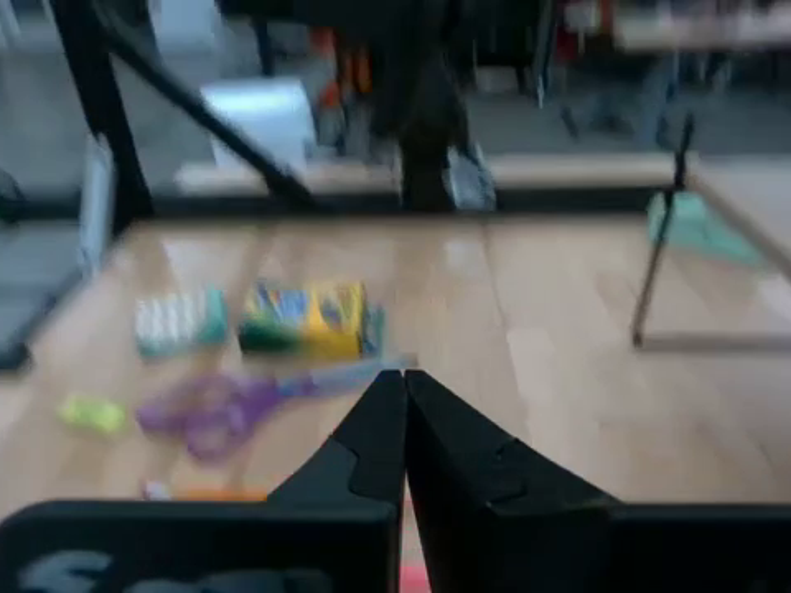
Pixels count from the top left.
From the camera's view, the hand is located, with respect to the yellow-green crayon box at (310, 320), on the right.
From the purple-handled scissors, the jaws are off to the right as seen in the photo.
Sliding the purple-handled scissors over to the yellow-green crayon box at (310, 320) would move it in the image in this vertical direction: up.
